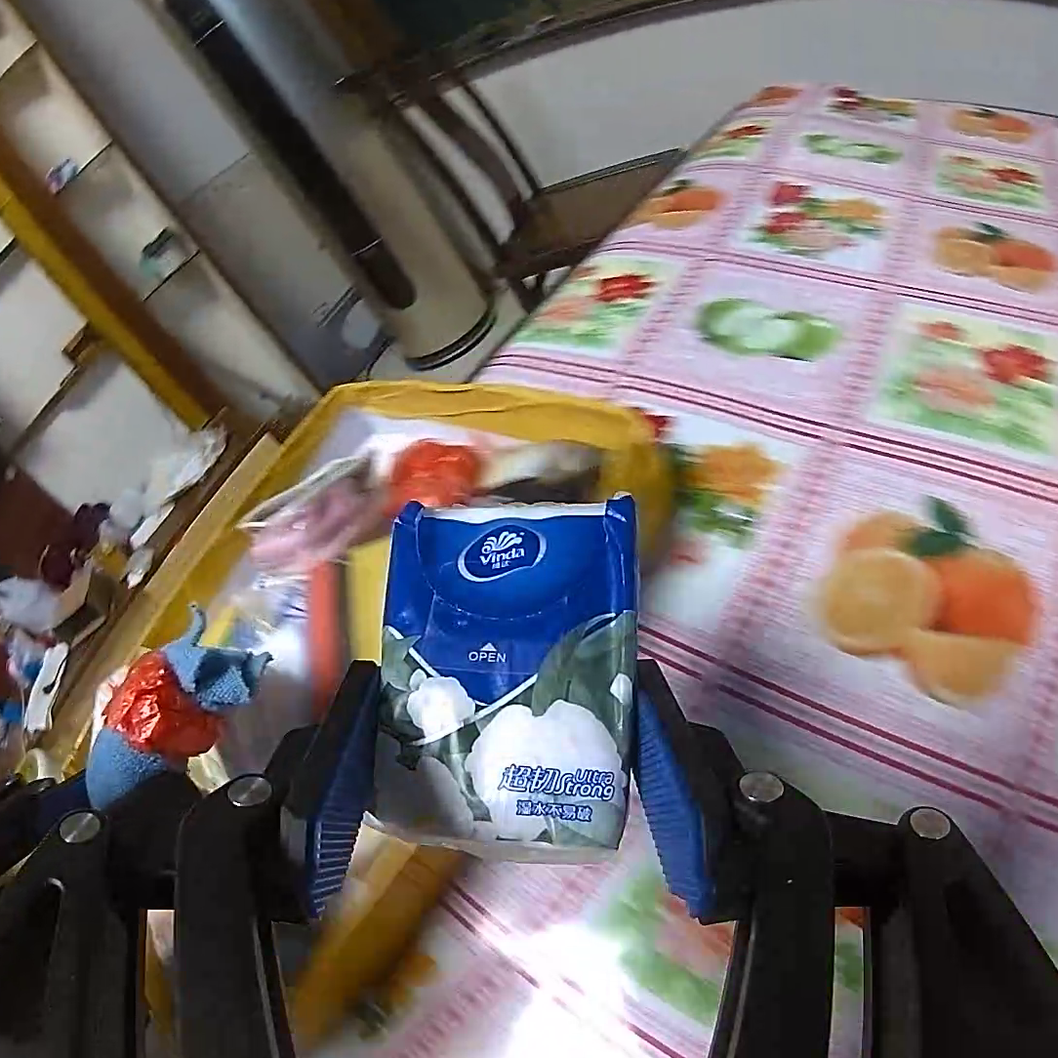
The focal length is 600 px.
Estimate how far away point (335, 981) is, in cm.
15.7
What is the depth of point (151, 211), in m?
1.49
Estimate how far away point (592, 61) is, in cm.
117.2
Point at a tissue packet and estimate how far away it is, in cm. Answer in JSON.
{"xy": [508, 641], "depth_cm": 11.3}
